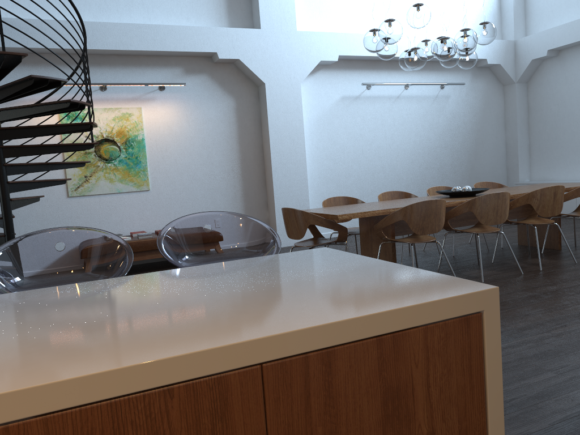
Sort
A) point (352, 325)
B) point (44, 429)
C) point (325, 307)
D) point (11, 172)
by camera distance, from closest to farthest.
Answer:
1. point (44, 429)
2. point (352, 325)
3. point (325, 307)
4. point (11, 172)

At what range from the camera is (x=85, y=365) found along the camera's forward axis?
2.92 feet

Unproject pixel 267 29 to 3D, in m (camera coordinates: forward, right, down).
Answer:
(7.63, -0.35, -2.86)

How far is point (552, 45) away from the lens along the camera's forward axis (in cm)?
892

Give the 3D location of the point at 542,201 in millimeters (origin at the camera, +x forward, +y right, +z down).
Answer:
(5053, 2544, -157)

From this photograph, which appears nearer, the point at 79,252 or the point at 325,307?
the point at 325,307

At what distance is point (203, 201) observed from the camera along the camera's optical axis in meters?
7.68

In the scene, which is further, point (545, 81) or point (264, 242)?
point (545, 81)

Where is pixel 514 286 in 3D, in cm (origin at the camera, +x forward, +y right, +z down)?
(451, 202, 62)

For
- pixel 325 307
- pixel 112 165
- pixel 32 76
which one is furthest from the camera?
pixel 112 165

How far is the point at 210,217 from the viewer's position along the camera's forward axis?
237 cm

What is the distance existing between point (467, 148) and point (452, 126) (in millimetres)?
563

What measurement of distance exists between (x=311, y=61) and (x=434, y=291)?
7.25 meters

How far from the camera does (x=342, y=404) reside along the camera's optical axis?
1.05m

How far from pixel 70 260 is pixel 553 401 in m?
2.28

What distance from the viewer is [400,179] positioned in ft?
29.9

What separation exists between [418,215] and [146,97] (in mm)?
4605

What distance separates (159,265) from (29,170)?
2.23m

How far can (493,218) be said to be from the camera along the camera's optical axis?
15.7 ft

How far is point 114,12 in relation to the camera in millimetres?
7034

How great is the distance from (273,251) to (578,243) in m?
5.62

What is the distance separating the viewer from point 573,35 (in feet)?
28.0

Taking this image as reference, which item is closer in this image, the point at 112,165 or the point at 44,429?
the point at 44,429
